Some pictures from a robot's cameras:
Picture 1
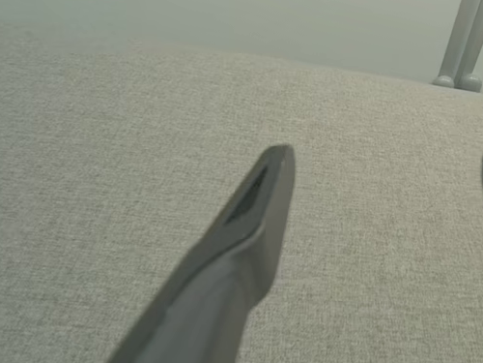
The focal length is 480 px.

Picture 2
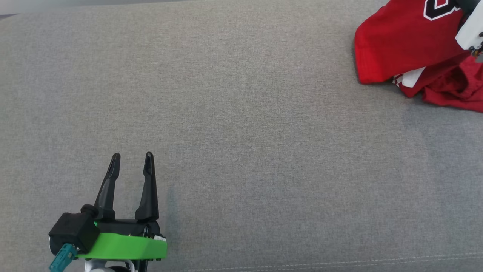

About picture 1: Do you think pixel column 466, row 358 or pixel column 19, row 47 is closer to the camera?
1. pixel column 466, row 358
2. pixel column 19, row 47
1
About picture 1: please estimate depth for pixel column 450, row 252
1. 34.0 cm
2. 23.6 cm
2
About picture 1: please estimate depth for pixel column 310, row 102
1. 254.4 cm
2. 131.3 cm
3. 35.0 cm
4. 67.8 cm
3
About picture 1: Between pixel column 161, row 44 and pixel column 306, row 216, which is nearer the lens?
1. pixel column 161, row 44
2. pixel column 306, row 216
2
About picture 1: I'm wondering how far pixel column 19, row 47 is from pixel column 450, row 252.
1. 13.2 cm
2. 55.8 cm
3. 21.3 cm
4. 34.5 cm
4
